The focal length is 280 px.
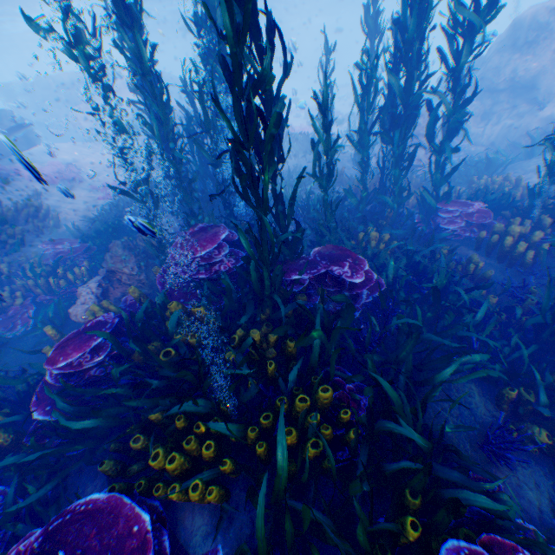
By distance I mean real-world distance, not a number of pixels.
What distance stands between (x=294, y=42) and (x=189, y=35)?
191 feet

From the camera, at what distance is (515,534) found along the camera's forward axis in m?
2.32

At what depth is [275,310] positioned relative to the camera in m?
4.30

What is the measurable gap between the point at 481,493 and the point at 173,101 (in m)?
28.5

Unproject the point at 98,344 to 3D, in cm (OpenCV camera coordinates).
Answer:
(-260, 97, 402)

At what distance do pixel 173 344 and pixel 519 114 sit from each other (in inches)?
704

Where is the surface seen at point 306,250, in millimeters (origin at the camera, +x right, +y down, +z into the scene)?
(714, -671, 6816)

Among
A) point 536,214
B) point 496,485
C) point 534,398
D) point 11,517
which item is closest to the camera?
point 496,485

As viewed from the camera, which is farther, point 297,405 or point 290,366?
point 290,366

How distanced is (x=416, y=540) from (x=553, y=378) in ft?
10.8

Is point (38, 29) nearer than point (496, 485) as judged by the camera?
No

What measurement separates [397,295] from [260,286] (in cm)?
272

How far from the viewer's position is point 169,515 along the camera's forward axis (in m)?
2.82

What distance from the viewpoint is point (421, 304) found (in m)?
5.00

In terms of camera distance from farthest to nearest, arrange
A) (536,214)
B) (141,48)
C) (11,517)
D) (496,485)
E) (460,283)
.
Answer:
(536,214)
(460,283)
(141,48)
(11,517)
(496,485)

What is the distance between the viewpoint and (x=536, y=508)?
9.75 ft

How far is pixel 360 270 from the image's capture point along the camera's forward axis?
14.3 feet

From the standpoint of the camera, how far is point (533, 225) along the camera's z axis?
635cm

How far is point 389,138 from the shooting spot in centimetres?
619

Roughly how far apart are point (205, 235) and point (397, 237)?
16.6 feet

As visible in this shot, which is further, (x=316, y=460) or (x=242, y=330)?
(x=242, y=330)

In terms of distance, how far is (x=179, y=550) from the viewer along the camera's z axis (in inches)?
102

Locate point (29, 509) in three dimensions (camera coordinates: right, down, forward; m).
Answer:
(-2.76, 2.58, 3.09)
